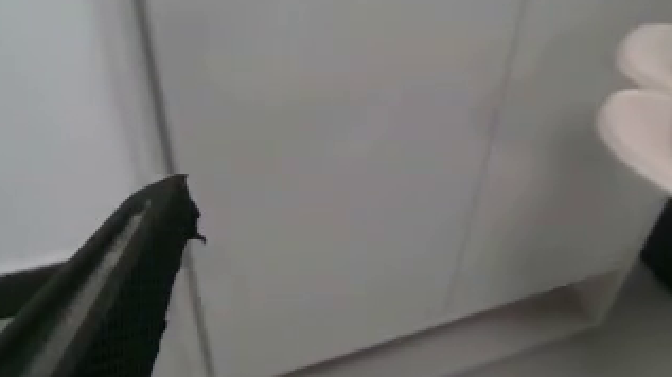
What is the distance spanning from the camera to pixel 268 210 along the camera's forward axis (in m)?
0.39

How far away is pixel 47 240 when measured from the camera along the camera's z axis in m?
0.64

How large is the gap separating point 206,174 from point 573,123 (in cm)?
24.0

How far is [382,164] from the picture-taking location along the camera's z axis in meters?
0.40

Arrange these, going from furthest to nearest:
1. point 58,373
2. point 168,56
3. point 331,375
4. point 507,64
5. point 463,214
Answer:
point 331,375 > point 463,214 > point 507,64 > point 168,56 > point 58,373

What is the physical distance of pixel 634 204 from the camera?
0.54m

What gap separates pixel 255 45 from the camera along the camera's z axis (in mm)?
313

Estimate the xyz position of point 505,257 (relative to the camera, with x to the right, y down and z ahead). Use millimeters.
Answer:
(130, 53, 523)

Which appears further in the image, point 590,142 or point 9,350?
point 590,142

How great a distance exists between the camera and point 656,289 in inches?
32.21

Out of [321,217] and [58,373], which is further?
[321,217]

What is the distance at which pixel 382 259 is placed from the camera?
1.524ft

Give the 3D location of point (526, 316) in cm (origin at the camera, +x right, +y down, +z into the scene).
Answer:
(19.8, 13.4, 70.4)

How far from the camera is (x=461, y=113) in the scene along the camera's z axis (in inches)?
15.61

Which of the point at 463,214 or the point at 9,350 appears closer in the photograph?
the point at 9,350

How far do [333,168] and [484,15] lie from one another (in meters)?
0.11

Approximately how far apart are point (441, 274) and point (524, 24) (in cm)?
20.7

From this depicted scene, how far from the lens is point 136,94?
30.6 centimetres

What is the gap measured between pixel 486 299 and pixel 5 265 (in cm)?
42.5

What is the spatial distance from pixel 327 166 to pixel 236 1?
0.378ft

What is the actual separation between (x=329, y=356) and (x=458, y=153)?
0.20 metres

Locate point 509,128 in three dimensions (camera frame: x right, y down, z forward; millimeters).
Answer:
(106, -37, 421)

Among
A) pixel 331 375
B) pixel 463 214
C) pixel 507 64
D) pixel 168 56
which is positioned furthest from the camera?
pixel 331 375
